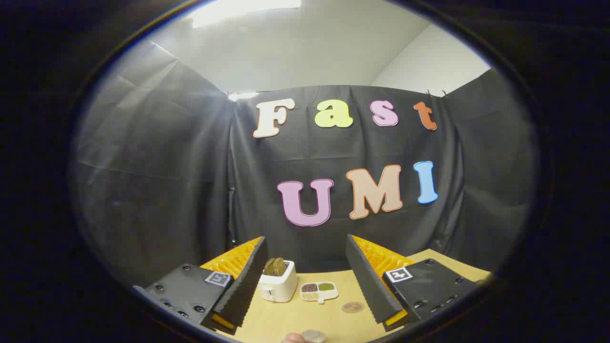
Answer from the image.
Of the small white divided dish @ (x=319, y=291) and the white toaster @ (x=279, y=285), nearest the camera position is the white toaster.
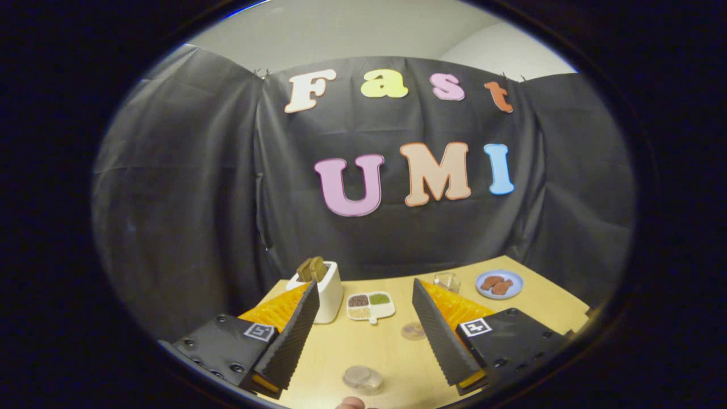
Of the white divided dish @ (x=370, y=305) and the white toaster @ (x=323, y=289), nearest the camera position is the white toaster.
